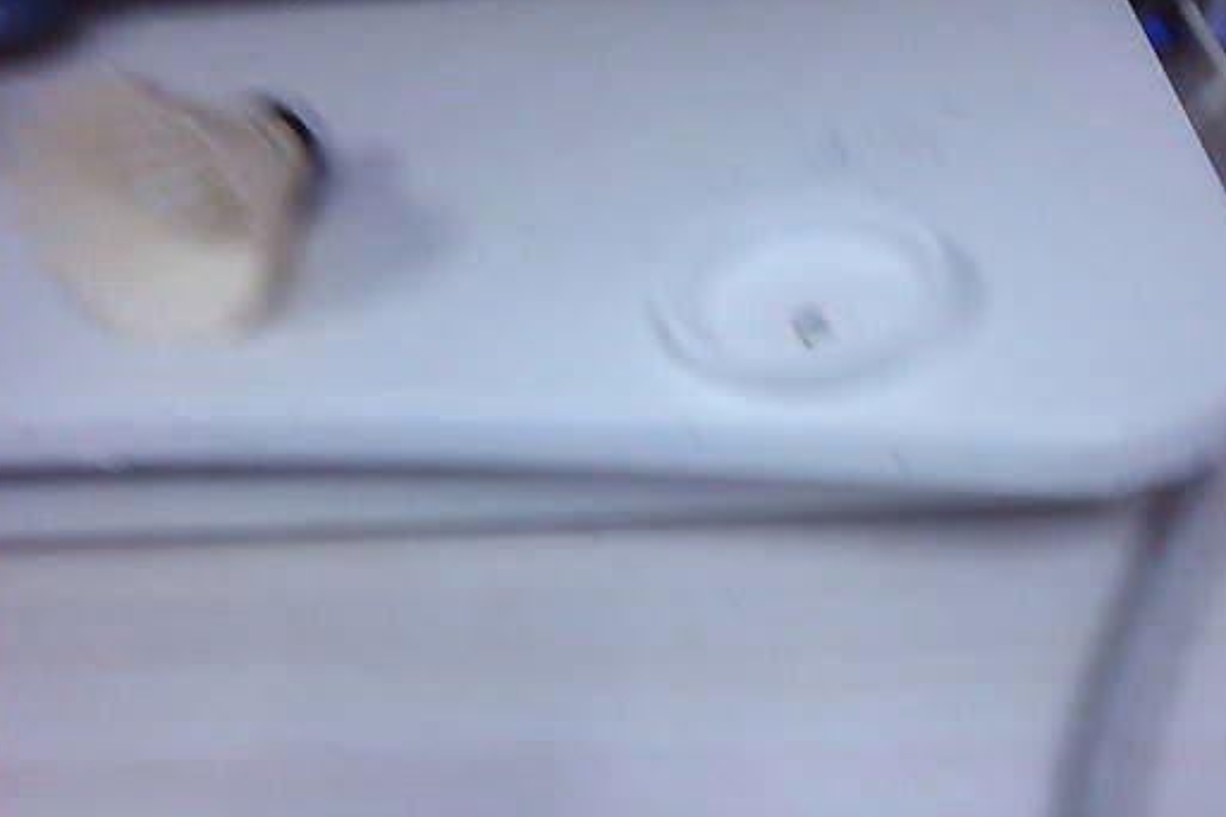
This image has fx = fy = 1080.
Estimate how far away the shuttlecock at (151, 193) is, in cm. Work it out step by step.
Actual size ~ 6.2 cm
Opposite edges: (124, 329), (173, 91)
Size in pixels = sqrt((173 - 124)**2 + (329 - 91)**2) = 243 px
Depth = focal length * actual size / size in pixels = 1080 * 6.2 / 243 = 27.6 cm
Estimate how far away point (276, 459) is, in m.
0.27
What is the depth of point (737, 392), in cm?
24.3
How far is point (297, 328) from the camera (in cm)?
27.9
